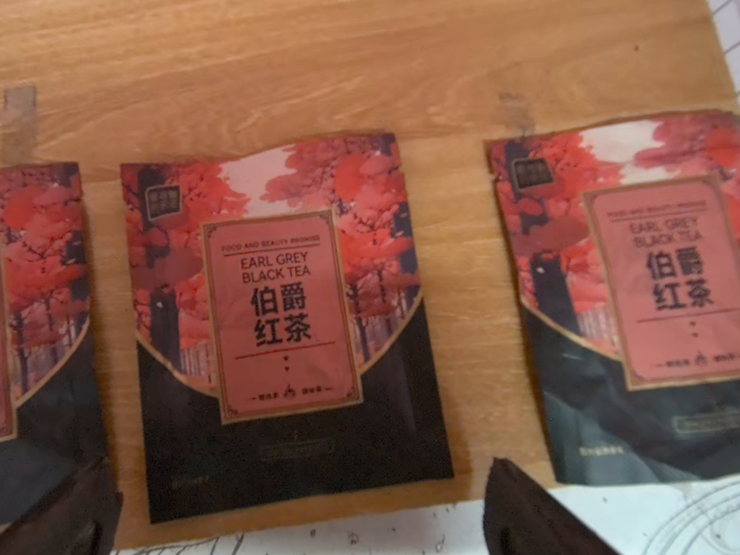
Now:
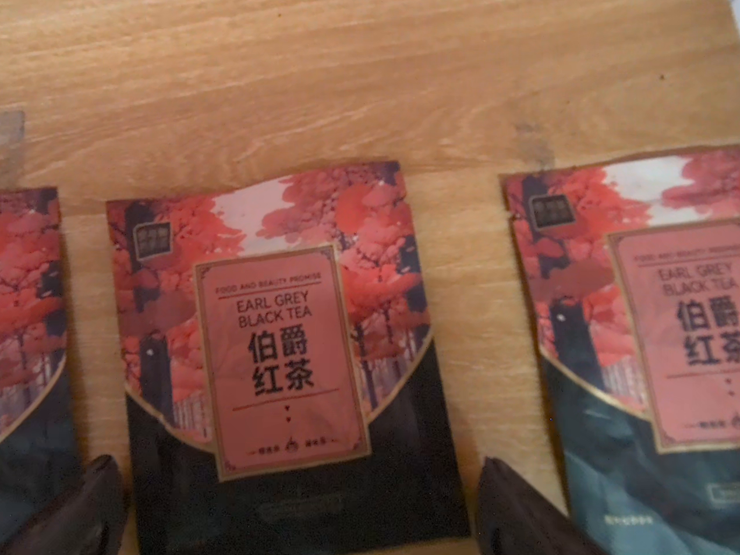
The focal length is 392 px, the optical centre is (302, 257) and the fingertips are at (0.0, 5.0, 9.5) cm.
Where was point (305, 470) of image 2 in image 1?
[302, 415]
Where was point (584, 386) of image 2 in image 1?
[561, 331]
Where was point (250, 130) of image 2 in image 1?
[249, 102]
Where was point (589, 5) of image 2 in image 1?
out of view
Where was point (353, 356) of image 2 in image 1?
[348, 313]
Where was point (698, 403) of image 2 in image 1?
[666, 344]
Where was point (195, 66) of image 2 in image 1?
[196, 42]
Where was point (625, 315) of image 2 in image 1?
[598, 266]
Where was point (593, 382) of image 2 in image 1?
[569, 327]
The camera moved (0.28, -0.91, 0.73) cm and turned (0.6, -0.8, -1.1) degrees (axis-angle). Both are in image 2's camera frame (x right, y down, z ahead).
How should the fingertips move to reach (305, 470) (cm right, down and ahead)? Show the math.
In image 1: (302, 415)
Lens distortion: small
Without the rotation = (302, 415) rotated by (-0.6, 0.8, 1.1) degrees = (304, 420)
Shift in y = 420 − 470 = -50 px
Pixels from centre = 420 − 257 = 163 px
Depth = (focal length × move down − pixels from centre × move ahead) ÷ shift = (392 × (-0.91) − 163 × 0.73) ÷ (-50) = (-356.72 − 118.99) ÷ (-50) = -475.71 ÷ (-50) = 9.5 cm
Right of the camera ≈ 0.1 cm
Down from the camera ≈ 4.8 cm
Offset = (right, down, depth) − fingertips = (0.1, 4.8, 9.5) − (0.0, 5.0, 9.5) = (0.1, -0.2, 0.0) cm
Between the fingers? yes
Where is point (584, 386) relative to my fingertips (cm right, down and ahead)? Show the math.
In image 1: (561, 331)
Lens distortion: small
Without the rotation = (561, 331) rotated by (-0.6, 0.8, 1.1) degrees = (568, 341)
Shift in y = 341 − 386 = -45 px
Pixels from centre = 341 − 257 = 84 px
Depth = (focal length × move down − pixels from centre × move ahead) ÷ shift = (392 × (-0.91) − 84 × 0.73) ÷ (-45) = (-356.72 − 61.32) ÷ (-45) = -418.04 ÷ (-45) = 9.3 cm
Right of the camera ≈ 6.7 cm
Down from the camera ≈ 2.9 cm
Offset = (right, down, depth) − fingertips = (6.7, 2.9, 9.3) − (0.0, 5.0, 9.5) = (6.7, -2.1, -0.2) cm
Between the fingers? no
